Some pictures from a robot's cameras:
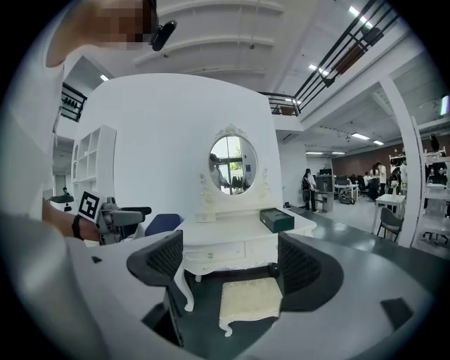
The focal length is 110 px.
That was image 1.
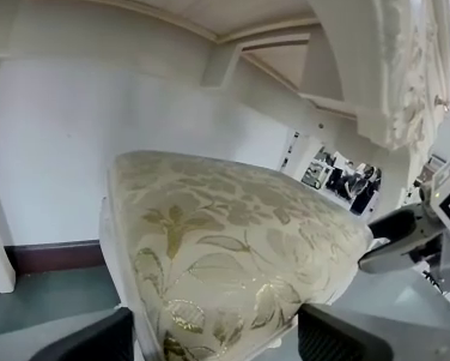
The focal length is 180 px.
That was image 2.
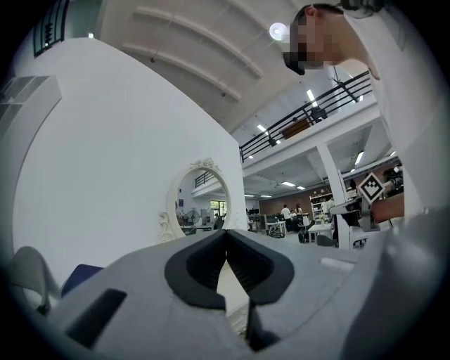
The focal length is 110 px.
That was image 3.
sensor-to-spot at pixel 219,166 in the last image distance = 98.3 cm
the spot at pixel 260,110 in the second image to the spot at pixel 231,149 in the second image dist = 14.3 cm
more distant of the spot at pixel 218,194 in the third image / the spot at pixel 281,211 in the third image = The spot at pixel 281,211 in the third image
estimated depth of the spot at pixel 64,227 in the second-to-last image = 35.8 cm
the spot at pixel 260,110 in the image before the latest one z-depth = 50.8 cm
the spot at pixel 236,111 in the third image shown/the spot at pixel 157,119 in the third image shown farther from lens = The spot at pixel 236,111 in the third image shown
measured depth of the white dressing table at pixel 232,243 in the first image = 54.1 cm
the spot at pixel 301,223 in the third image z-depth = 485.9 cm
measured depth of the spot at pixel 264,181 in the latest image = 453.5 cm
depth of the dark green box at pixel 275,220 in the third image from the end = 54.6 cm
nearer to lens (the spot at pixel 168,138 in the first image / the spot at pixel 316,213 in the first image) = The spot at pixel 168,138 in the first image
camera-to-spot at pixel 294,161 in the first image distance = 400.3 cm
